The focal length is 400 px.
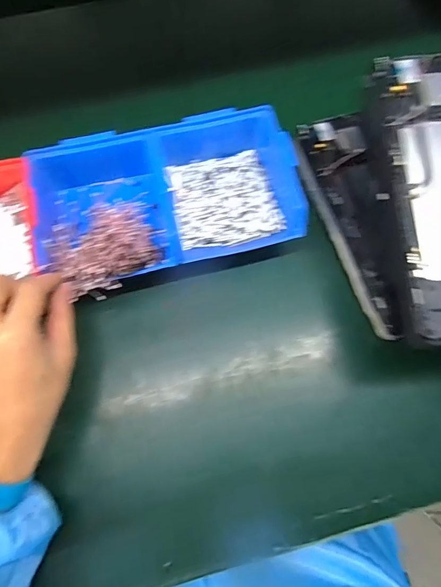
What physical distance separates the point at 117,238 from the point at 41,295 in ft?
0.336

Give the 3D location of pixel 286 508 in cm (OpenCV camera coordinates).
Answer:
(6.2, 20.6, 37.9)

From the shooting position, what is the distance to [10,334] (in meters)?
0.275

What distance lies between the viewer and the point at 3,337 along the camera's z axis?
0.272 m

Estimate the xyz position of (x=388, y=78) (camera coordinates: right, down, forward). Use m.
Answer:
(0.143, -0.186, 0.349)

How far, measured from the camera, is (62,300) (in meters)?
0.326

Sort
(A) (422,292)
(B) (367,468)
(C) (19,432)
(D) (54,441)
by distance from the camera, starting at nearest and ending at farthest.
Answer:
(C) (19,432)
(A) (422,292)
(D) (54,441)
(B) (367,468)

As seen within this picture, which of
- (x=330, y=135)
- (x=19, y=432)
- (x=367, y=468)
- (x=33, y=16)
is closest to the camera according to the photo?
(x=19, y=432)

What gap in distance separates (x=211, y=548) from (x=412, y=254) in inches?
12.16

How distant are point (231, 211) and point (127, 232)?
0.112m

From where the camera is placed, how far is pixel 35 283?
0.307 m

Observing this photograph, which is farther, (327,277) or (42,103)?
(42,103)

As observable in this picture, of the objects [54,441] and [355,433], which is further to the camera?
[355,433]

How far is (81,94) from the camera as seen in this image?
2.692ft

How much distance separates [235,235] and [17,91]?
0.622 m

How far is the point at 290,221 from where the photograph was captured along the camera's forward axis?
0.409 meters

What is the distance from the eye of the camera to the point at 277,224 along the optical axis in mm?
409

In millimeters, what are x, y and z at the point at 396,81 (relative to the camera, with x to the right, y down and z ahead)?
(149, -182, 348)

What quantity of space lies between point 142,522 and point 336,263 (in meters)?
0.308

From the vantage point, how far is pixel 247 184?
430 millimetres

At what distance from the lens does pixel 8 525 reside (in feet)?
0.866

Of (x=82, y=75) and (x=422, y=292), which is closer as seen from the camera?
(x=422, y=292)

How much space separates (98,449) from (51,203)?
0.256 m
